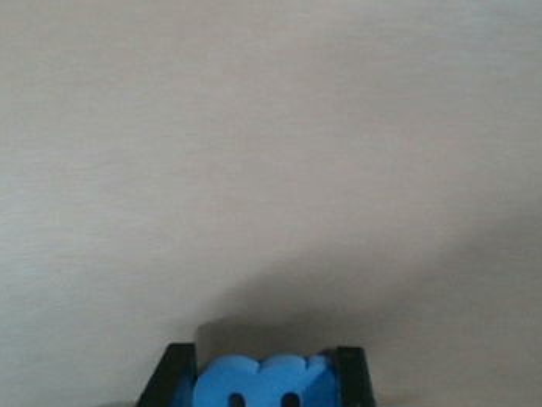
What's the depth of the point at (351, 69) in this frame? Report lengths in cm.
15.2 centimetres

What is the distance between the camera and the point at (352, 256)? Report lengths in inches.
6.2 inches

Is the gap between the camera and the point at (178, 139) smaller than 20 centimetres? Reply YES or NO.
YES

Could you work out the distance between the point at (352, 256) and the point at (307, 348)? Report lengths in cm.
2.7 centimetres

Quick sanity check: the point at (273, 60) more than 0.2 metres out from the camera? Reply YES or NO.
NO

